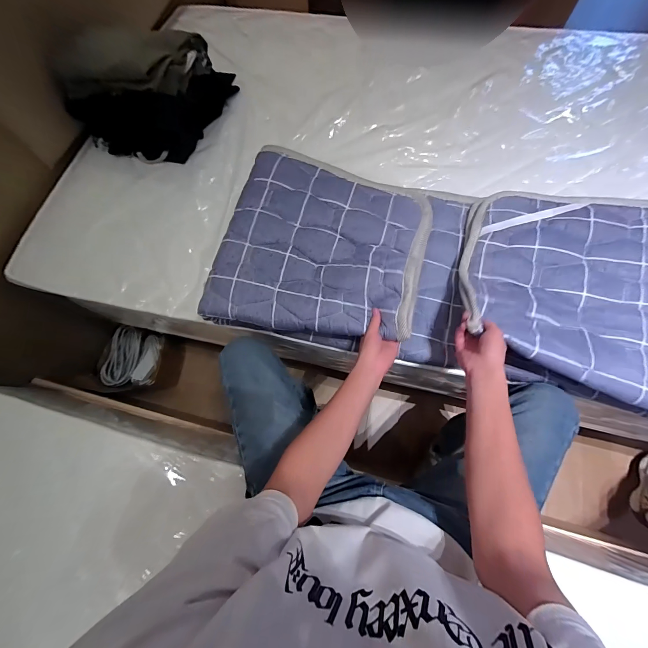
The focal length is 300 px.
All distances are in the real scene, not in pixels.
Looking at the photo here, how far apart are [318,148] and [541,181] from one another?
22.73 inches

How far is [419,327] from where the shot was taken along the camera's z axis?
63.1 centimetres

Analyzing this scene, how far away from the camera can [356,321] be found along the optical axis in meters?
0.58

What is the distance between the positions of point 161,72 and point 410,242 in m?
0.70

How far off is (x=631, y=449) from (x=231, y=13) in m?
1.99

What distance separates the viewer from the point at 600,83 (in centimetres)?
84.1

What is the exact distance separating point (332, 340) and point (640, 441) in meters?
1.04

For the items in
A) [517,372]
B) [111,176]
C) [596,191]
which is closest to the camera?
[517,372]

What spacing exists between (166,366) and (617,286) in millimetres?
1245

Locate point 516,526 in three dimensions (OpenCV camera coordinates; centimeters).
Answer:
(21.8, 22.9, 34.3)

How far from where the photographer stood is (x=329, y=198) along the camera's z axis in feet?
2.23

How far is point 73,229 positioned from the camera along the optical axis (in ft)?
2.52

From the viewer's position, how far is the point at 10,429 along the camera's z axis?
0.66m

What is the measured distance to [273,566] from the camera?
0.829ft

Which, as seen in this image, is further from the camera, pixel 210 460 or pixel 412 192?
pixel 412 192

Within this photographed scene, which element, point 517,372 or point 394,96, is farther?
point 394,96

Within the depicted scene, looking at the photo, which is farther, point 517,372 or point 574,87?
point 574,87

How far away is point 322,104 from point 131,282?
760 millimetres

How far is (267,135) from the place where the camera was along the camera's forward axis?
851mm

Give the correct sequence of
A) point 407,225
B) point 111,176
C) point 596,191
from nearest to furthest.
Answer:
point 407,225
point 596,191
point 111,176

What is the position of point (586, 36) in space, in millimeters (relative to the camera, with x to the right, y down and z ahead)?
(780, -855, 903)

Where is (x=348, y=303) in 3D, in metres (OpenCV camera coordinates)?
(0.047, -0.039, 0.579)

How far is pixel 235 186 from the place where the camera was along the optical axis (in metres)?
0.79
